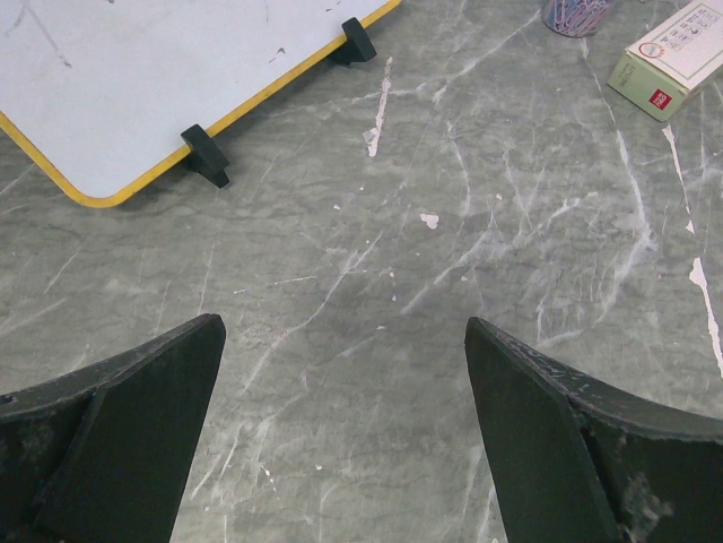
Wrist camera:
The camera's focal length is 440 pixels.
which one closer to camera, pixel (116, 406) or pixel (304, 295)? Pixel (116, 406)
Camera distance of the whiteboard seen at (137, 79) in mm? 267mm
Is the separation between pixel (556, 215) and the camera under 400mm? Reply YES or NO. YES
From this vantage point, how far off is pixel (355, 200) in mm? 300mm
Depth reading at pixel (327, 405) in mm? 243mm
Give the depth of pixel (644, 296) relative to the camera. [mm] 276mm
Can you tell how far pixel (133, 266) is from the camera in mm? 275mm
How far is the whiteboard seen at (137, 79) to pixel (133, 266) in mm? 114mm
